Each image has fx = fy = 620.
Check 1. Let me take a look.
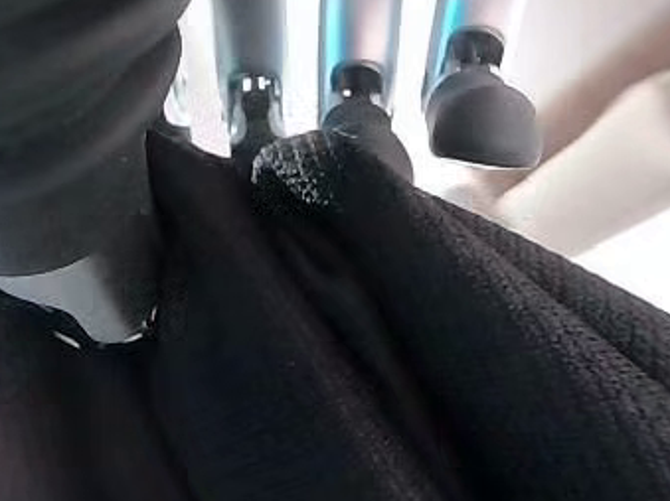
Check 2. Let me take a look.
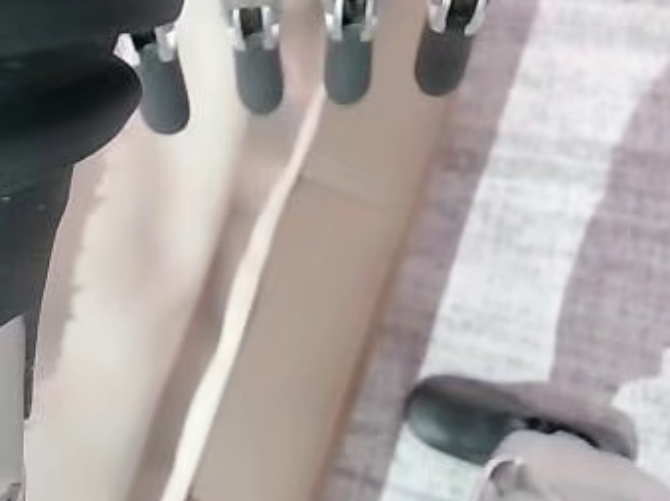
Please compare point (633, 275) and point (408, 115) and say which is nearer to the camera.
Point (408, 115).
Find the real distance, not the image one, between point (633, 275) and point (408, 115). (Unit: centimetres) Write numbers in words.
Thirty-four centimetres.
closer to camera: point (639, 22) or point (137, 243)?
Point (137, 243).
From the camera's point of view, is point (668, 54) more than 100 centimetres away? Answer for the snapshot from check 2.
Nope.
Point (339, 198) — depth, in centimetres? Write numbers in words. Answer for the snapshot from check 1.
Nine centimetres.
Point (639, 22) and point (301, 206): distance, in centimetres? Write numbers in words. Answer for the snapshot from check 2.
Fifty-one centimetres.
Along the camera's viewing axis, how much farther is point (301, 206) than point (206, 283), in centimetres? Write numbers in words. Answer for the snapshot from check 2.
Five centimetres.
